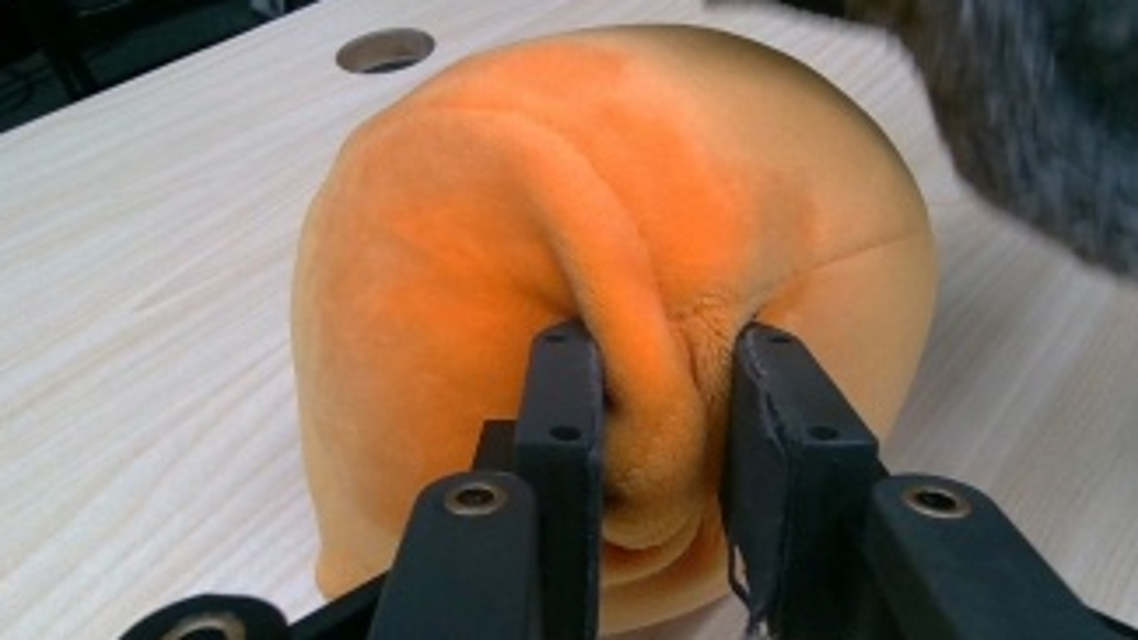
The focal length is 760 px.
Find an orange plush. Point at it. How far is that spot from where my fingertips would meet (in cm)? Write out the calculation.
Where the fingertips would meet: pixel (660, 396), depth ≈ 11.4 cm
Orange plush: pixel (628, 180), depth ≈ 9.7 cm
Forward = object depth - fingertip depth = 9.7 - 11.4 = -1.7 cm
Right of the fingertips ≈ -0.5 cm
Down from the fingertips ≈ -2.9 cm
Straight-line distance = √(forward² + right² + down²) = √((-1.7)² + (-0.5)² + (-2.9)²) = 3.4 cm
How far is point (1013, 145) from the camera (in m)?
0.128
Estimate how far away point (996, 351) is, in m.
0.223
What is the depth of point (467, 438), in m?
0.104
